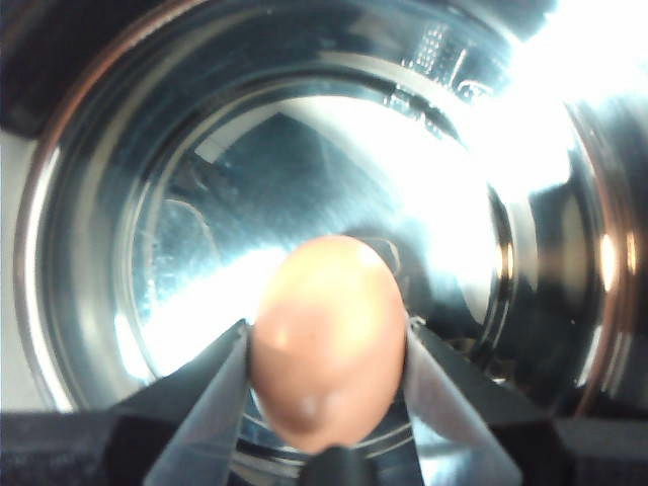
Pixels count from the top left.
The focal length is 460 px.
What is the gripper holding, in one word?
Egg

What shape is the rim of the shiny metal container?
Its rim is round, like a circle.

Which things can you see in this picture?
I can see a brown egg, a gripper's fingers and a shiny round metal container.

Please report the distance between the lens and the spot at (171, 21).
12.1 cm.

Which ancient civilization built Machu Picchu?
The Inca

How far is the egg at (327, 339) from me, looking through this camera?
10.5 cm.

